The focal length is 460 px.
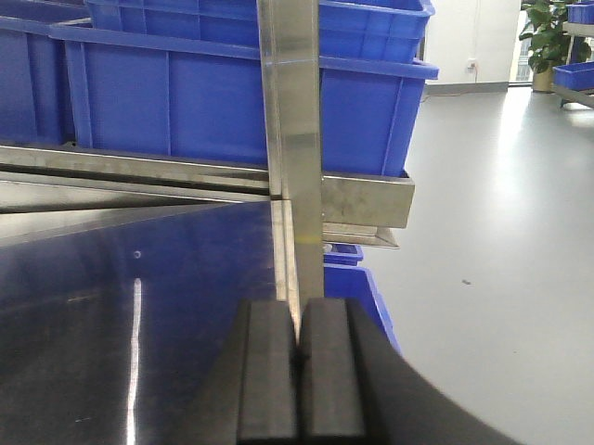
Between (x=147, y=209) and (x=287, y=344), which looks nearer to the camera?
(x=287, y=344)

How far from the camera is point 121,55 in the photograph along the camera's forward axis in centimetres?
54.1

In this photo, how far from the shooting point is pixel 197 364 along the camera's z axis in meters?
0.315

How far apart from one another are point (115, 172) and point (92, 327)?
0.309 m

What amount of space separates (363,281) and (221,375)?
1364 millimetres

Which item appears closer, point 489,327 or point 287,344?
point 287,344

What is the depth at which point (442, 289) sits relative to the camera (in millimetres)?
1887

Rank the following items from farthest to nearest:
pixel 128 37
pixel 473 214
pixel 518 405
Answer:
pixel 473 214 → pixel 518 405 → pixel 128 37

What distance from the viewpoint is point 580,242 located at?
1.662 meters

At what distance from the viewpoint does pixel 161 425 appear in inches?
11.06

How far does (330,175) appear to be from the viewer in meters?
0.586

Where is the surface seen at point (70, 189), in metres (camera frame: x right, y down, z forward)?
(-0.270, -0.022, 0.555)

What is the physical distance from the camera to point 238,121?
0.568 metres

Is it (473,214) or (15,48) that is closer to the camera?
(15,48)

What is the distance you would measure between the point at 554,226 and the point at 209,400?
218.9cm

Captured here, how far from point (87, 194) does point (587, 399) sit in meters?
1.370

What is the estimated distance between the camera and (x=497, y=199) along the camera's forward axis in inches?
90.80

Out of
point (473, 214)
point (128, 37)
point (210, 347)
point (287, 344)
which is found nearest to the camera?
point (287, 344)

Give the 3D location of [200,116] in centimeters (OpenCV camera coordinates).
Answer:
(-11.7, -11.3, 56.4)

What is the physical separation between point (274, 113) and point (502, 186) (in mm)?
2277

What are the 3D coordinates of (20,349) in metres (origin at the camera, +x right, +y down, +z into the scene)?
(-0.179, 0.093, 0.302)

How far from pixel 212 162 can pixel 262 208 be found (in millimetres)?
101

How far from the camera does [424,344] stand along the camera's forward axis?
1718mm
